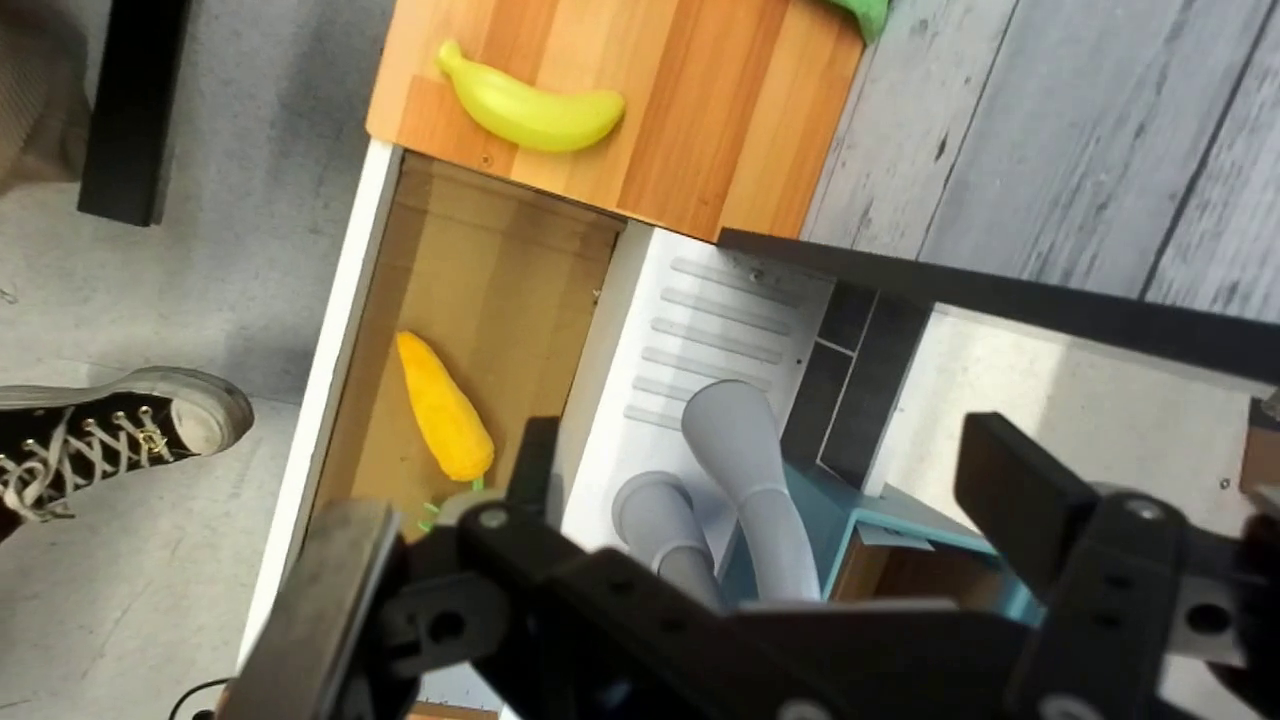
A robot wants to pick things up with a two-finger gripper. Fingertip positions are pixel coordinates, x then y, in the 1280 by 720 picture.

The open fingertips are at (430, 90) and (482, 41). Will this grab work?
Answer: Yes

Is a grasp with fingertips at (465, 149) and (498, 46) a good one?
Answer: Yes

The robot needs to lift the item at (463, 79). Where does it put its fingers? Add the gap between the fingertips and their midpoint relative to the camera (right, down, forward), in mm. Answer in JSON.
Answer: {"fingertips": [[516, 165], [537, 67]], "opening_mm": 51, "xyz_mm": [-58, -126, 382]}

